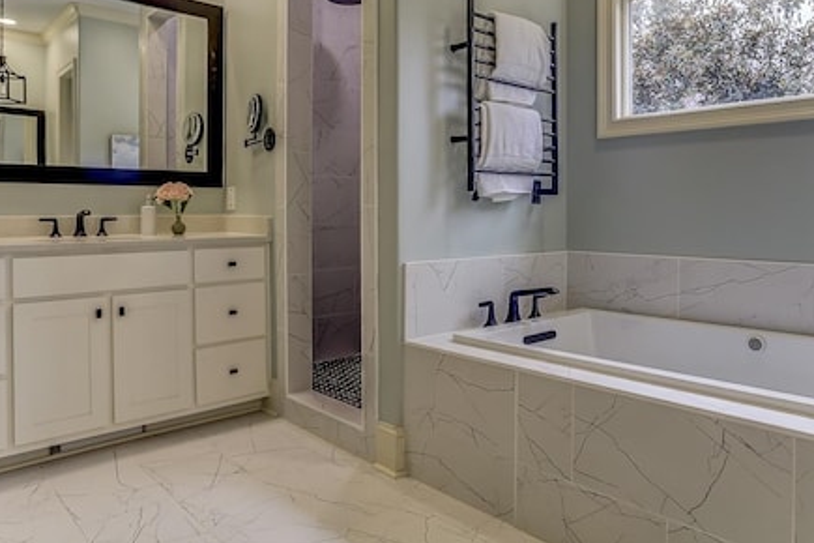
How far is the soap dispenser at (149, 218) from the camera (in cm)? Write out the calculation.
Endpoints: (148, 195), (148, 236)
Actual size ≈ 20.1 cm
Apparent size = 236 - 195 = 41 px
Focal length ≈ 600 px
Depth = focal length × actual size / apparent size = 600 × 20.1 / 41 = 294.1 cm
